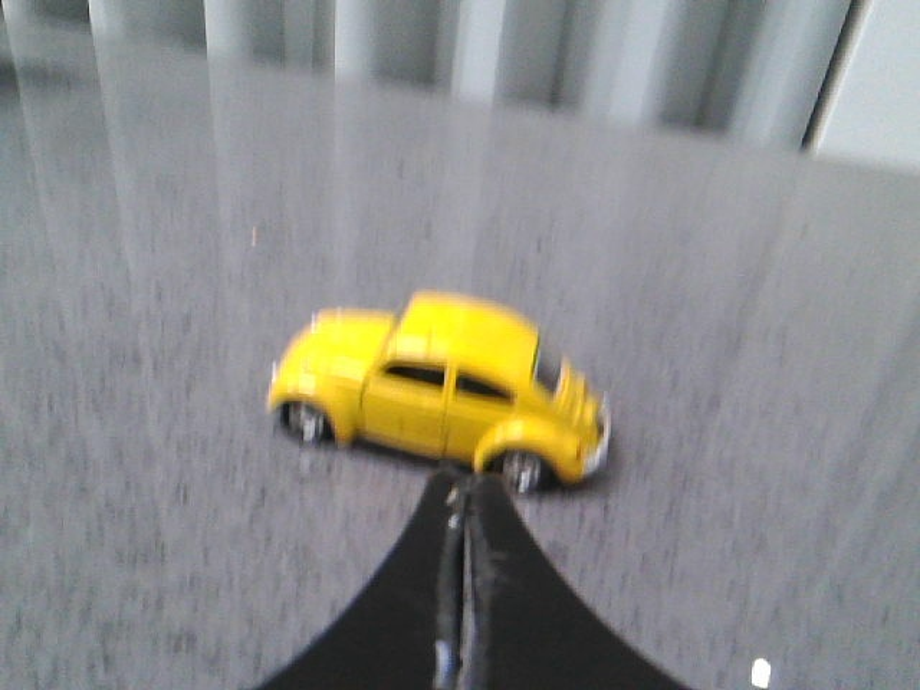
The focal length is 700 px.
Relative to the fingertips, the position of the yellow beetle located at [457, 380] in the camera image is higher.
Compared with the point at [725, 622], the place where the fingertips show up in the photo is higher.
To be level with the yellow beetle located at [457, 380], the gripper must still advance 3.6 inches.
